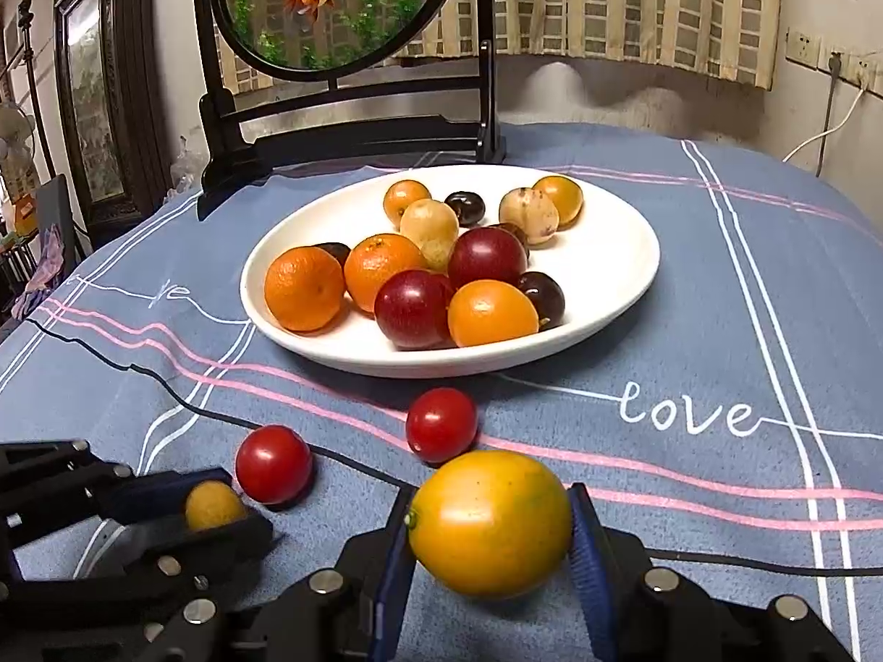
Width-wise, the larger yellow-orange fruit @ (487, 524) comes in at 0.040 m.
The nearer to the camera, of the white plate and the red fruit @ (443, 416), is the red fruit.
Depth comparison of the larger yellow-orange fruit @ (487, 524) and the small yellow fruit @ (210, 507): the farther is the small yellow fruit.
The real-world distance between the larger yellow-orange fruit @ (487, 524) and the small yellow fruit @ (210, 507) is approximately 0.110 m.
